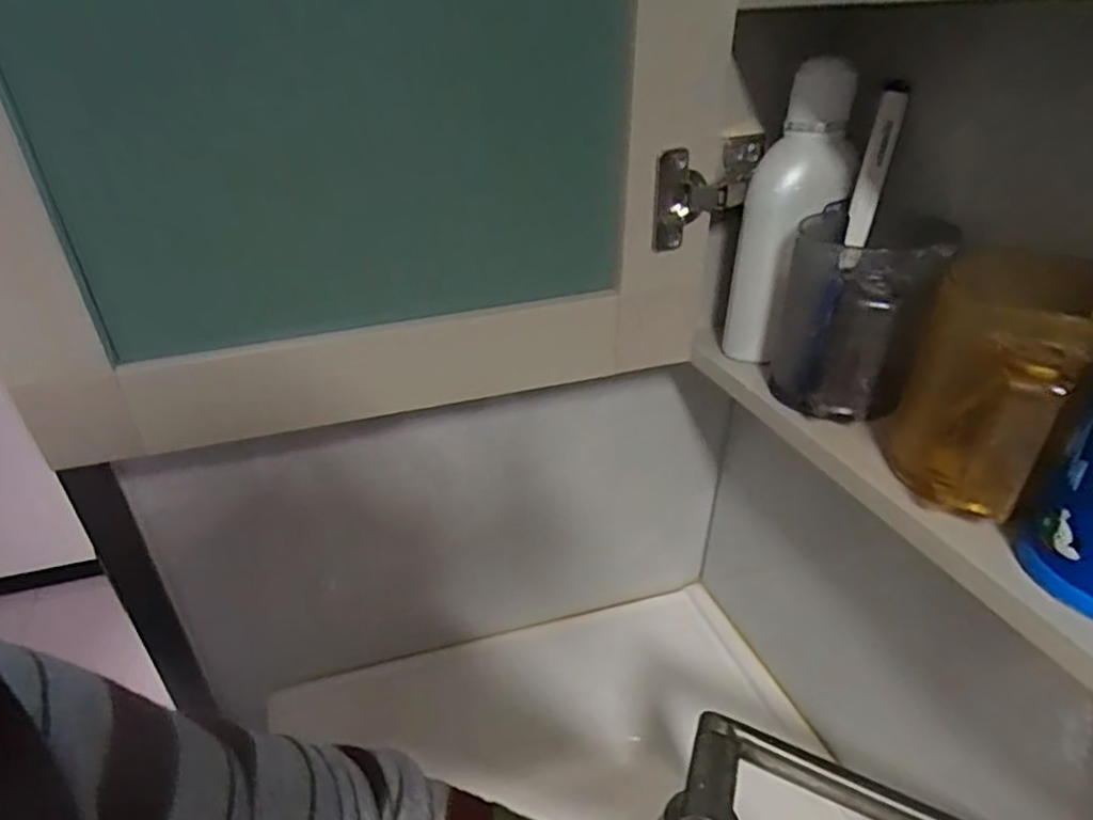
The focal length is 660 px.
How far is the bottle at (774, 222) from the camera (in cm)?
42.2
